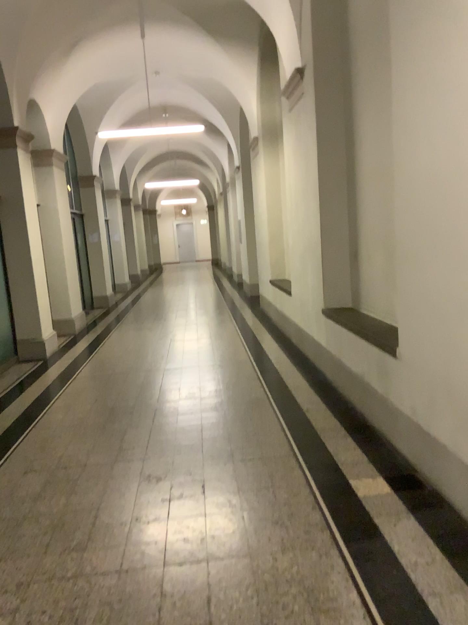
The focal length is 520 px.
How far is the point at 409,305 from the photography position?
9.57 feet

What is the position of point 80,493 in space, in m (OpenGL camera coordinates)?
(-0.92, -1.13, -3.11)

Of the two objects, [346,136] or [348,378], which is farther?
[346,136]

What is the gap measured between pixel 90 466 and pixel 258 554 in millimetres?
1535

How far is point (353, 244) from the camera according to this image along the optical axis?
15.9 feet

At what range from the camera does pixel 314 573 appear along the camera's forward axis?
7.29 feet

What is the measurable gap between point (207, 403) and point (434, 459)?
2249 millimetres

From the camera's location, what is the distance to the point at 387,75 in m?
3.39

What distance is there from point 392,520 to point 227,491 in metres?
0.94

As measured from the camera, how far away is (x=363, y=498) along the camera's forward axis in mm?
2809

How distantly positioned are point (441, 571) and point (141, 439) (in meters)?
2.31

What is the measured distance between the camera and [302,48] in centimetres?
489

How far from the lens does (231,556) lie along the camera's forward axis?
2383 mm

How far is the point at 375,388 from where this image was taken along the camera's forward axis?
377cm

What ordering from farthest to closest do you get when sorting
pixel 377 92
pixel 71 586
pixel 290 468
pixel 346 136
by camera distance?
1. pixel 346 136
2. pixel 377 92
3. pixel 290 468
4. pixel 71 586

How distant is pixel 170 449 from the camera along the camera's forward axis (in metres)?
3.66

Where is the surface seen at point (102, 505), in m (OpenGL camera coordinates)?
(-0.74, -1.14, -2.95)

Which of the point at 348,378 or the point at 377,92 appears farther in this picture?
the point at 348,378

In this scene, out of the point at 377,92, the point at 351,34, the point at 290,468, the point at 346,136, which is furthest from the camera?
the point at 346,136

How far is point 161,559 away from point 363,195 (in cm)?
334

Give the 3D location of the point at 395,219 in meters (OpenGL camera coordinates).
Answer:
(0.96, 0.51, -3.07)

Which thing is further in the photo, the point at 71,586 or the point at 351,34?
the point at 351,34

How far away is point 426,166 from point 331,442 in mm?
1944
